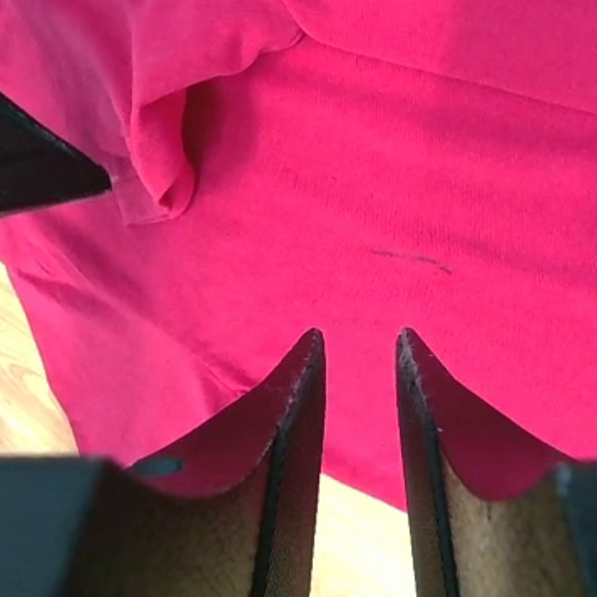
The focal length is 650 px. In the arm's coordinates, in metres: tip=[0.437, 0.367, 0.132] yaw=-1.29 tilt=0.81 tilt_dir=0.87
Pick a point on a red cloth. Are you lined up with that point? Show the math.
Red cloth: at (564, 117)
Going straight down, the gripper lands at: (512, 255)
Error right in the picture ≈ 0.017 m
Error up in the picture ≈ 0.050 m
Picture right, in the arm's axes = (cos(yaw), sin(yaw)) = (cos(-1.29), sin(-1.29)) = (0.277, -0.961)
Picture up, in the arm's axes = (-sin(yaw), cos(yaw)) = (0.961, 0.277)
Move = error right × picture right + error up × picture up = 0.017 × (0.277, -0.961) + 0.050 × (0.961, 0.277) = (0.053, -0.002) m
New position = tip + move = (0.437, 0.367) + (0.053, -0.002) = (0.490, 0.365) m
Length of the move = √(0.053² + (-0.002)²) = 0.053 m
Lined up (within 0.02 m)? 0.053 ≥ 0.02, so no
